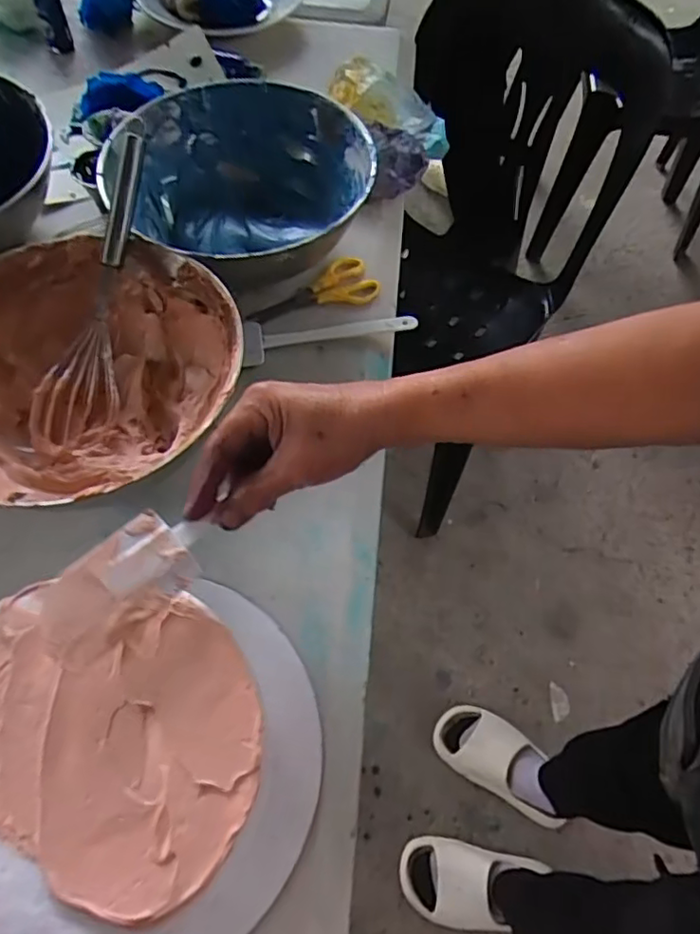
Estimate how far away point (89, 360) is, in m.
0.47
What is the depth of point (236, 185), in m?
0.54
